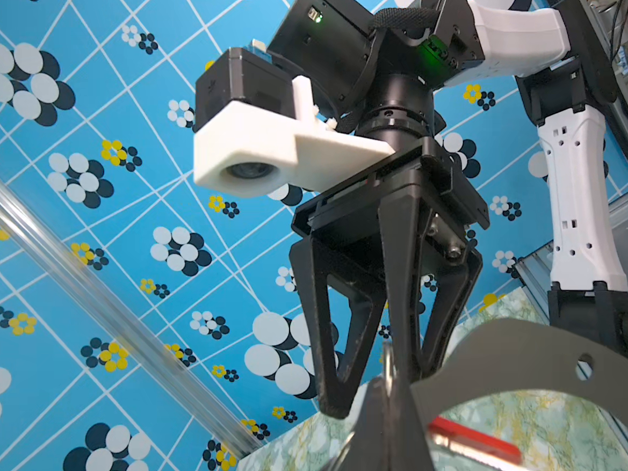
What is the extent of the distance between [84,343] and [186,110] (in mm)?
454

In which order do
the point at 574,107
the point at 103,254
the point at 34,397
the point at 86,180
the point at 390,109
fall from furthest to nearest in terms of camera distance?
the point at 103,254, the point at 86,180, the point at 34,397, the point at 574,107, the point at 390,109

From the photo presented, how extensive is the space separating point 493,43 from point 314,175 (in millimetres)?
211

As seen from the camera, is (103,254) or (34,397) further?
(103,254)

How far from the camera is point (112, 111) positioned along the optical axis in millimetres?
695

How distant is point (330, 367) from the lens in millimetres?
171

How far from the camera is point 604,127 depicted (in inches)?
13.12

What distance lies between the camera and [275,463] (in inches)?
30.70

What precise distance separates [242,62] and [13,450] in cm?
74.5

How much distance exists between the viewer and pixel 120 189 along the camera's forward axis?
753 millimetres

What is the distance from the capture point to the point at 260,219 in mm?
730

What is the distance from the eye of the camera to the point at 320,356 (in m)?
0.171

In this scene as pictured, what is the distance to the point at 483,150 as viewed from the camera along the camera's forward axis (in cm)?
59.9

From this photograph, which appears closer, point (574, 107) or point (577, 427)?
point (574, 107)

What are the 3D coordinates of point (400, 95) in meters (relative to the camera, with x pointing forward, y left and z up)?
(0.217, -0.056, 0.084)

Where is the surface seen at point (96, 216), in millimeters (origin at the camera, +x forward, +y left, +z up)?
(784, 402, 43)

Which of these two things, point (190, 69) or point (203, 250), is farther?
point (203, 250)

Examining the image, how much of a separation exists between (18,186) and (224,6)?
1.661 feet

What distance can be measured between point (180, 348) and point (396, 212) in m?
0.822

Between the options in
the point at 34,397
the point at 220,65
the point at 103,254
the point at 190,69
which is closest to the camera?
the point at 220,65

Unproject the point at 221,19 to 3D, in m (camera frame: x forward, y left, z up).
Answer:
(0.599, 0.149, 0.337)

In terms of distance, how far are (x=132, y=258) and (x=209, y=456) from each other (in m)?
0.425

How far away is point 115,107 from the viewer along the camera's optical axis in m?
0.691
